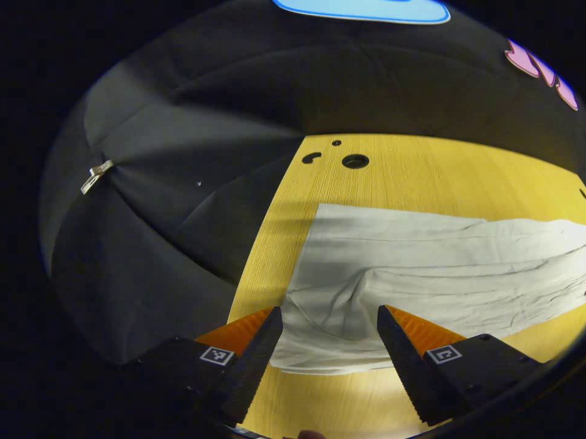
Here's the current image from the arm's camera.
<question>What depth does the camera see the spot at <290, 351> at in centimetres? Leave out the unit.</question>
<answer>17.3</answer>
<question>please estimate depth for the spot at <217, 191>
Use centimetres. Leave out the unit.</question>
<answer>54.9</answer>
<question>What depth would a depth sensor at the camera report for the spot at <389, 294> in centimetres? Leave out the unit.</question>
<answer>18.9</answer>
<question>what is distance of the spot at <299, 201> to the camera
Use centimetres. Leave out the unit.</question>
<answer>34.1</answer>
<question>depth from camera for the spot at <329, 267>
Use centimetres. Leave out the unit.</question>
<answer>23.6</answer>
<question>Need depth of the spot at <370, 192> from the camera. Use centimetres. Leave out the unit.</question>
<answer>31.3</answer>
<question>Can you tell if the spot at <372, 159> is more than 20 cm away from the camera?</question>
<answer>yep</answer>
